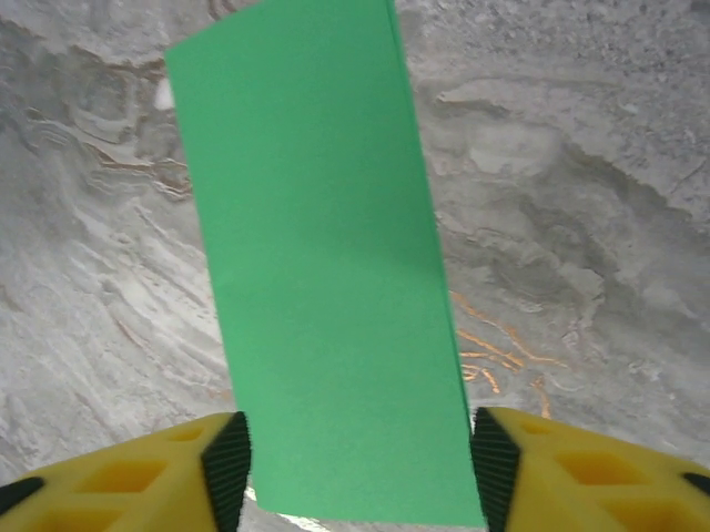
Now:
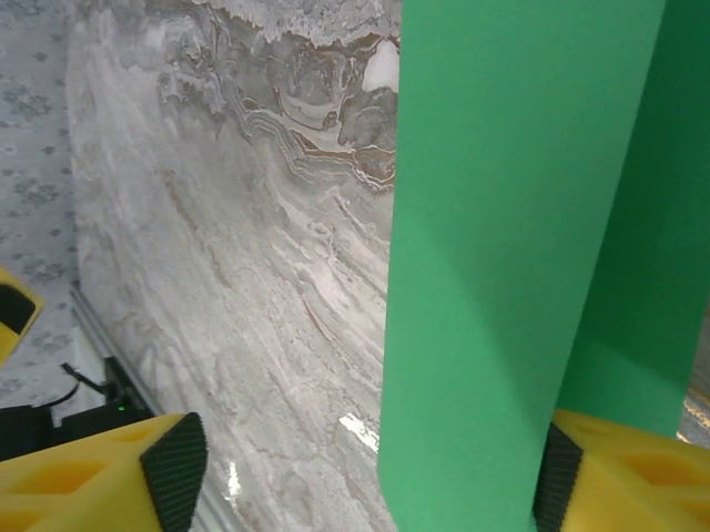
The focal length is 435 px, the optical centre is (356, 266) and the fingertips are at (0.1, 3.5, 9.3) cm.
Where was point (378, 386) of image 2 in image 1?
[192, 380]
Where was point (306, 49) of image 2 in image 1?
[96, 65]
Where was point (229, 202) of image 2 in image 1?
[14, 217]
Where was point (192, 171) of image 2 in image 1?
out of view
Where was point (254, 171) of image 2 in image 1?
[44, 183]
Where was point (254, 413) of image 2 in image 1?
[61, 444]
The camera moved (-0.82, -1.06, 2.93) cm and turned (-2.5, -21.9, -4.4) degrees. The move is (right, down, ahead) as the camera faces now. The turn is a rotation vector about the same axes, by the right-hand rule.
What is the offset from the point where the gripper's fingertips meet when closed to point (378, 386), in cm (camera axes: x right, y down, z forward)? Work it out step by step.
Same point in image 1: (192, 380)
Lens distortion: small
Without the rotation = (192, 380) rotated by (2.5, 21.9, 4.4) degrees = (359, 347)
Shift in y = 347 - 386 = -39 px
Pixels from centre = 347 - 266 = 81 px
Depth = (focal length * move down - pixels from centre * move ahead) / shift = (435 * (-1.06) - 81 * 2.93) / (-39) = (-461.1 - 237.33) / (-39) = -698.43 / (-39) = 17.9 cm
Right of the camera = (x - centre x) * depth / focal length = (378 - 356) * 17.9 / 435 = 0.9 cm
Down from the camera = (y - centre y) * depth / focal length = (386 - 266) * 17.9 / 435 = 4.9 cm
From the fingertips = (right, down, depth) - fingertips = (0.9, 4.9, 17.9) - (0.1, 3.5, 9.3) = (0.8, 1.4, 8.6) cm
Between the fingers? no
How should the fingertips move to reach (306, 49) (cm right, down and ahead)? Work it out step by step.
Same point in image 1: (96, 65)
Lens distortion: small
Without the rotation = (96, 65) rotated by (2.5, 21.9, 4.4) degrees = (299, 57)
Shift in y = 57 - 49 = 8 px, too small to triangulate
Estimated depth: about 18.5 cm
Right of the camera = (x - centre x) * depth / focal length = (306 - 356) * 18.5 / 435 = -2.1 cm
Down from the camera = (y - centre y) * depth / focal length = (49 - 266) * 18.5 / 435 = -9.2 cm
From the fingertips = (right, down, depth) - fingertips = (-2.1, -9.2, 18.5) - (0.1, 3.5, 9.3) = (-2.2, -12.7, 9.2) cm
Between the fingers? no
